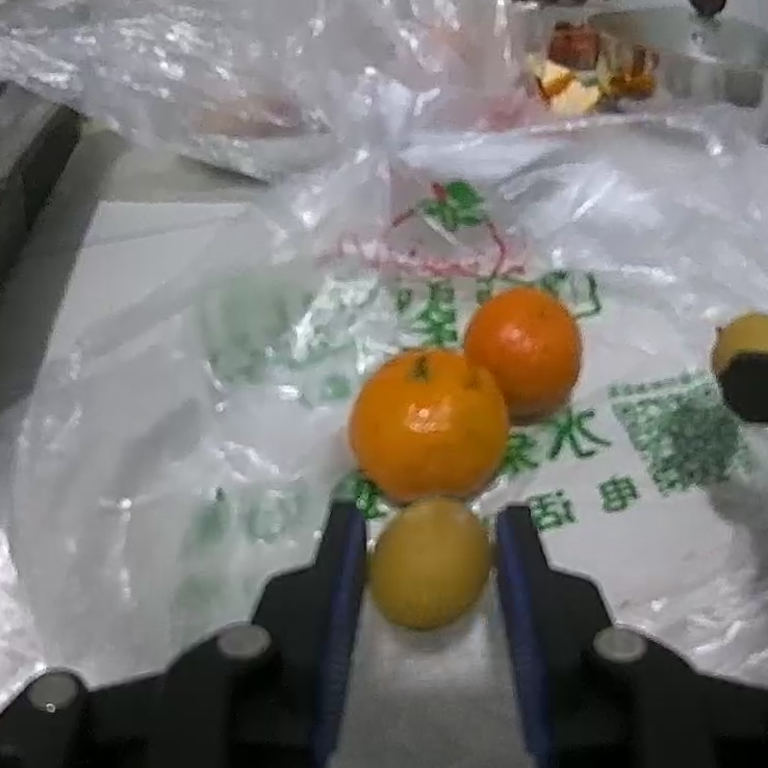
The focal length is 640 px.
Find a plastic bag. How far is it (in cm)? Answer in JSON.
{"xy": [295, 5], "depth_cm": 26.5}
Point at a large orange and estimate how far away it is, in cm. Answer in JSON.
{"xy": [428, 423], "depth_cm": 16.2}
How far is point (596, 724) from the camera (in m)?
0.07
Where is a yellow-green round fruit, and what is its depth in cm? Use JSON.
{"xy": [428, 573], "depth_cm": 11.4}
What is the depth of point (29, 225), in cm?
31.5
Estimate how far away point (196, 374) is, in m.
0.20
